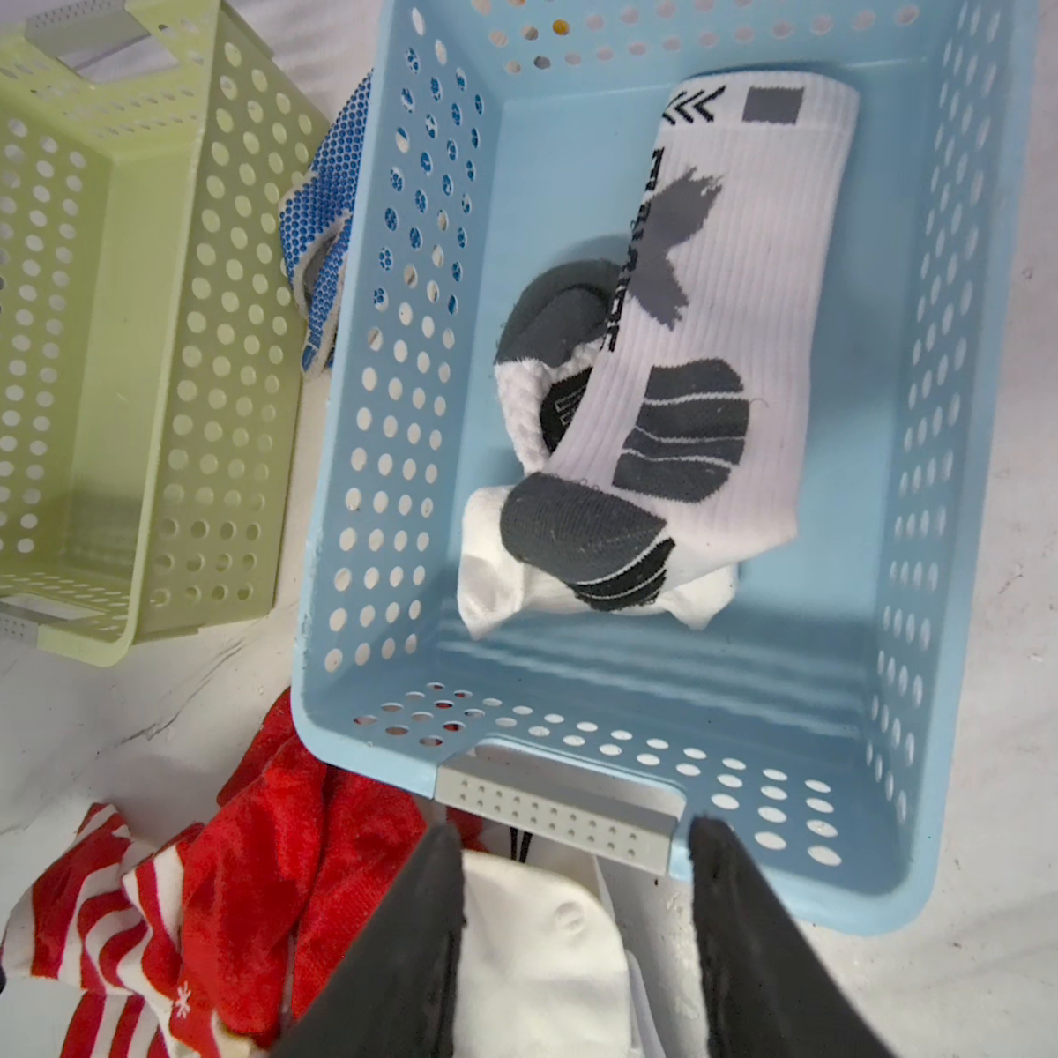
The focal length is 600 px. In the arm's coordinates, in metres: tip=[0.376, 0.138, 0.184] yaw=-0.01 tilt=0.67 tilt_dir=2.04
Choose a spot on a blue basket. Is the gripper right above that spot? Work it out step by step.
Blue basket: pixel (925, 368)
Going straight down, the gripper lands at: (709, 694)
Offset right in the picture ≈ 0.078 m
Offset up in the picture ≈ 0.110 m
Picture right, in the arm's axes = (cos(yaw), sin(yaw)) = (cos(-0.01), sin(-0.01)) = (1.000, -0.010)
Picture up, in the arm's axes = (-sin(yaw), cos(yaw)) = (0.010, 1.000)
Move = offset right × picture right + offset up × picture up = 0.078 × (1.000, -0.010) + 0.110 × (0.010, 1.000) = (0.079, 0.109) m
Goal = tip + move = (0.376, 0.138) + (0.079, 0.109) = (0.455, 0.247) m
Distance to move = √(0.079² + 0.109²) = 0.135 m
Lined up (within 0.02 m)? 0.135 ≥ 0.02, so no
